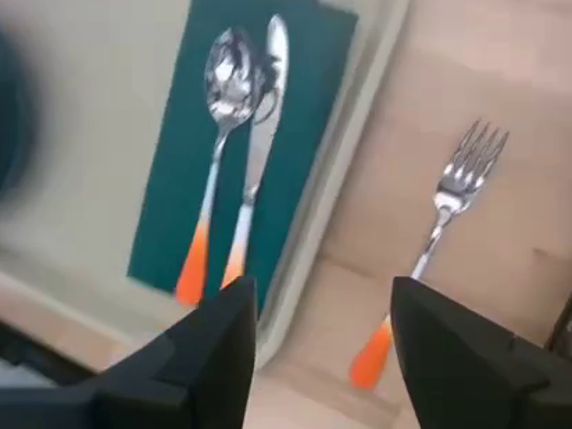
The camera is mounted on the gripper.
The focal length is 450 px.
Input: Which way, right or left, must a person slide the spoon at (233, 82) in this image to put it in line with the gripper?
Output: right
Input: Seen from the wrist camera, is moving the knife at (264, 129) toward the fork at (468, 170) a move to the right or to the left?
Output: right
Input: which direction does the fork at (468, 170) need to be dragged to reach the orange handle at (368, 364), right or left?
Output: left
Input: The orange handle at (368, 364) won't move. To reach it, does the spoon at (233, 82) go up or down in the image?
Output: down
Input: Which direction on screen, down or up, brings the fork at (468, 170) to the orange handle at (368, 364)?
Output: down
